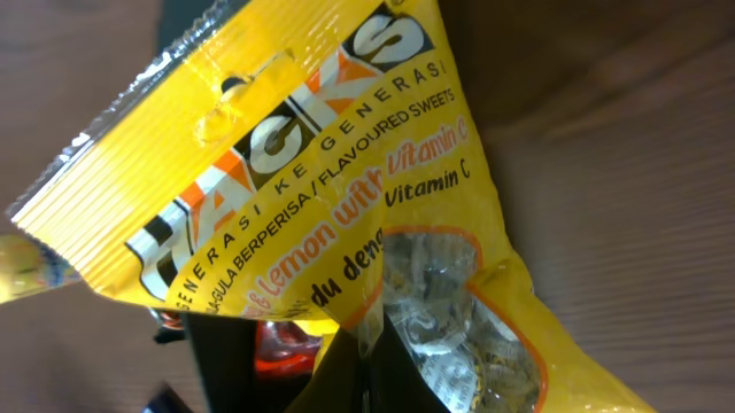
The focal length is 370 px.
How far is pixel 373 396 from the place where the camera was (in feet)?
0.195

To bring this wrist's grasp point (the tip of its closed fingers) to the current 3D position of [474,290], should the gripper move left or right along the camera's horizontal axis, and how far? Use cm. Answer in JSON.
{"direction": "right", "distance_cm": 3.4}

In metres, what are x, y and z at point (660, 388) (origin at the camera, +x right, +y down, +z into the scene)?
(0.179, 0.111, 0.223)

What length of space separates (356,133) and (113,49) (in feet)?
1.156

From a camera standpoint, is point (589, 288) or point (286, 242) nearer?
point (286, 242)

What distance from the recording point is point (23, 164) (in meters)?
0.394

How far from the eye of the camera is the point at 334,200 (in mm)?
91

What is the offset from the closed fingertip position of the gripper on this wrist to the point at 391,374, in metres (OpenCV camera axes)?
(0.005, -0.005, -0.030)

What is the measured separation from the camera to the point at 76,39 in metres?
0.349

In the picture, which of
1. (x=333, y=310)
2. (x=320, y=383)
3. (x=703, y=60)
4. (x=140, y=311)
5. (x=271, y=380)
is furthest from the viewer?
(x=140, y=311)

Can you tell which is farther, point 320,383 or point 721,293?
point 721,293

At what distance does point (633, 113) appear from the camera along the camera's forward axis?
0.212 m

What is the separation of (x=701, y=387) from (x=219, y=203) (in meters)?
0.284

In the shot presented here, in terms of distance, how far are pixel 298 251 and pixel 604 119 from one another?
0.212m

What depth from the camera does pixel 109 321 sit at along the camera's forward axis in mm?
376

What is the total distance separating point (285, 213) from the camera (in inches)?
3.57

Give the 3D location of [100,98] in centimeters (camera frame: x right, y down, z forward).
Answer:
(-24.7, -10.0, 34.6)

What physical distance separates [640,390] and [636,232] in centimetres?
9.9

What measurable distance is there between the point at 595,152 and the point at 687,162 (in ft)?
0.150

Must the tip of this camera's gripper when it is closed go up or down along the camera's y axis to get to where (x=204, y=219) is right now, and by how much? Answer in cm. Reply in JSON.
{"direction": "up", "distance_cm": 3.1}

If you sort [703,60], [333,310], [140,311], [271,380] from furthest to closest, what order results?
[140,311] > [271,380] > [703,60] > [333,310]

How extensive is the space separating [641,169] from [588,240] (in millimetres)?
50

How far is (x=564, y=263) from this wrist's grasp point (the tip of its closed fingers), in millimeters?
187

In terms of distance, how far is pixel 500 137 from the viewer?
0.779ft

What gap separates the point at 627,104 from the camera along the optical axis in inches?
8.37

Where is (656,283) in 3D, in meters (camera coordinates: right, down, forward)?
(0.173, 0.047, 0.218)

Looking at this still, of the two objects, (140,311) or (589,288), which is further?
(140,311)
